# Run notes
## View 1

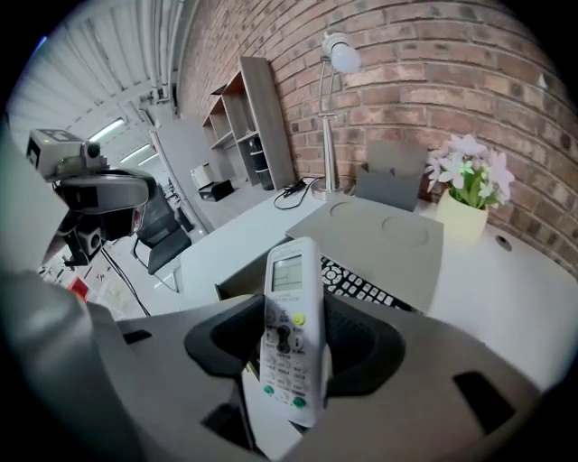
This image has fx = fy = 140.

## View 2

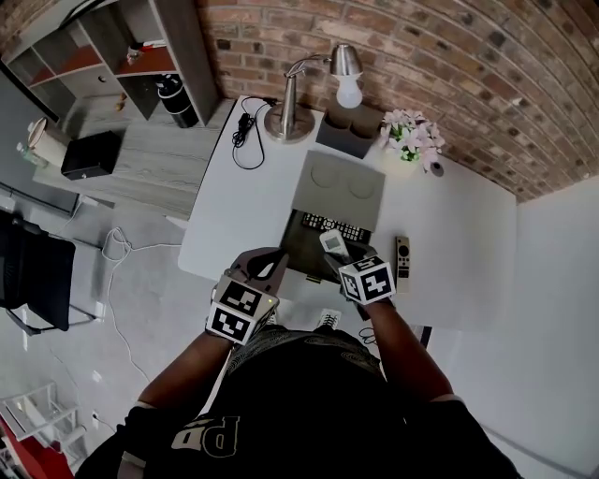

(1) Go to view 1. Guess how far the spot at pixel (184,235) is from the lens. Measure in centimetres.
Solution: ~110.7 centimetres
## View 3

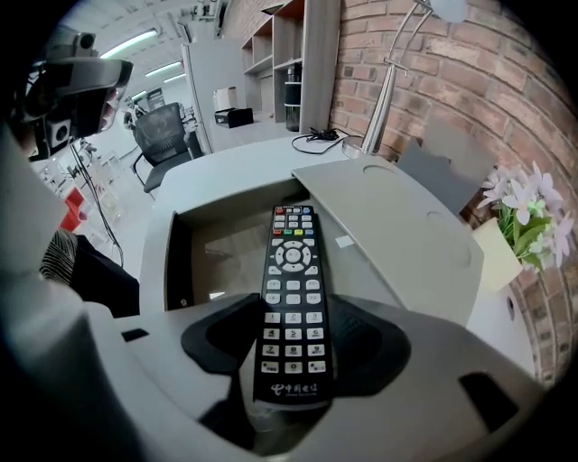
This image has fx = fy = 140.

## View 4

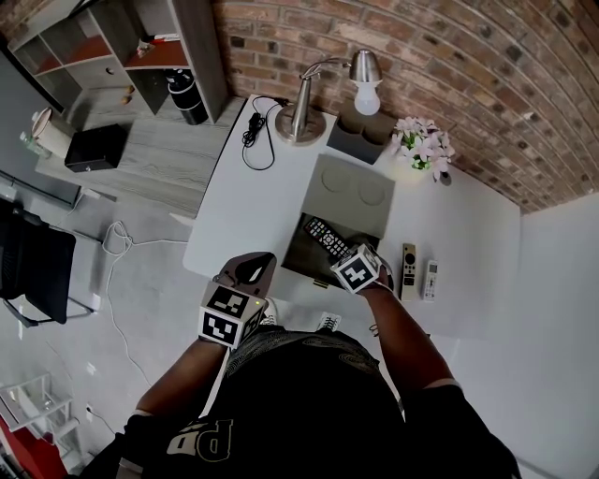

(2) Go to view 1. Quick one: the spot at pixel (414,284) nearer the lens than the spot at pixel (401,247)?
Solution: yes
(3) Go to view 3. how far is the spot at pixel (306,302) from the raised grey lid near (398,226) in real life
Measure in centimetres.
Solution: ~11.2 centimetres
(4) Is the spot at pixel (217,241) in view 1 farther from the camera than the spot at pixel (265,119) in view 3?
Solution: no
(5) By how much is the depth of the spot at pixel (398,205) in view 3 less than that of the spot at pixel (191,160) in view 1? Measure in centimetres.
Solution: 107.8 centimetres
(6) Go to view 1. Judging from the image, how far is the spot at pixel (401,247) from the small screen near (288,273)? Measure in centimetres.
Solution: ~17.5 centimetres
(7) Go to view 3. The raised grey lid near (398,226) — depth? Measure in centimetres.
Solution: ~11.5 centimetres
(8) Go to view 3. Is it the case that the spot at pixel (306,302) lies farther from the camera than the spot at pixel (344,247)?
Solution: no
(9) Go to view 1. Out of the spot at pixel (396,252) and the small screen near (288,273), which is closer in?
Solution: the small screen near (288,273)
